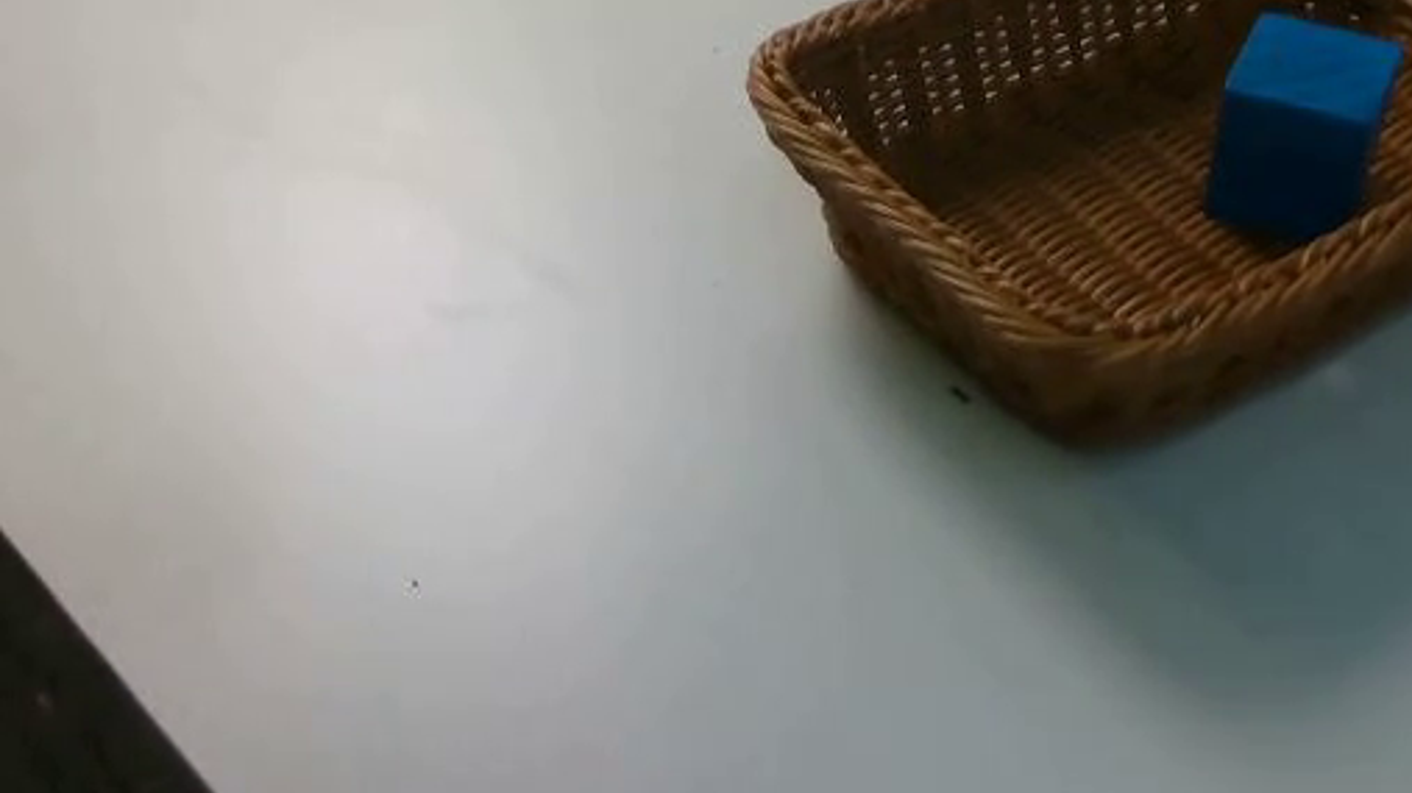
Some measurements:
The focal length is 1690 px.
* **camera-to-cube distance:** 52.2 cm
* **the cube grasp width:** 4.8 cm
* **the basket depth:** 48.1 cm
* **the cube estimated length:** 6.9 cm
